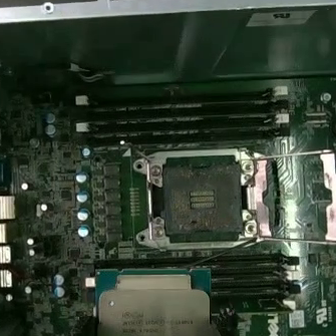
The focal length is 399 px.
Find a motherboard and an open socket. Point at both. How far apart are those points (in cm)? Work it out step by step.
Motherboard: at (61, 232), depth ≈ 31.2 cm
Open socket: at (198, 196), depth ≈ 30.6 cm
Difference in the image plane ≈ 11.0 cm
Depth difference = 31.2 − 30.6 = 0.6 cm
Straight-line distance = √(difference in the image plane² + depth difference²) = √(11.0² + 0.6²) = 11.0 cm
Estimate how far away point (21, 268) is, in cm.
31.1
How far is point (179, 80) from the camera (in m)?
0.306
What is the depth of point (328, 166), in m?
0.255
